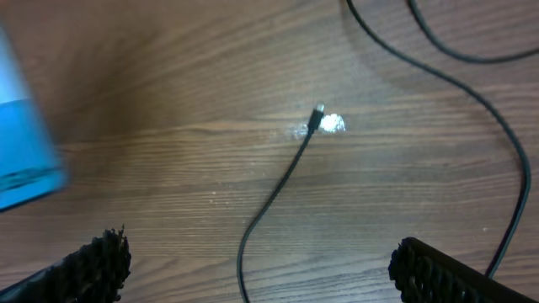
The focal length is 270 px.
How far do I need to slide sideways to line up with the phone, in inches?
Left by 5.1 inches
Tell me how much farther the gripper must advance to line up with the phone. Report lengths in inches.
Roughly 2.3 inches
